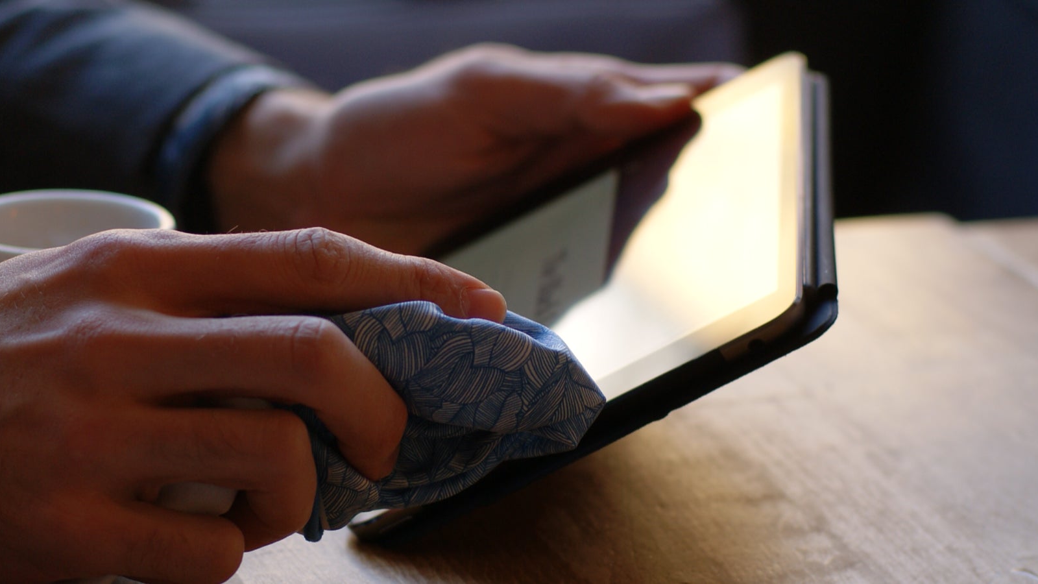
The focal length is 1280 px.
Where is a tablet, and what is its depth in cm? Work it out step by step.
Pixel: (663, 263)
Edges: (362, 536), (824, 112)
Span in pixels = √((824 − 362)² + (536 − 112)²) = 627 px
Real span ≈ 21.3 cm
Depth = focal length × real span / span in pixels = 1280 × 21.3 / 627 = 43.5 cm
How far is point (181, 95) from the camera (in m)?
0.638
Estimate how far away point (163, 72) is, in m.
0.644
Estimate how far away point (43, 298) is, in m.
0.326
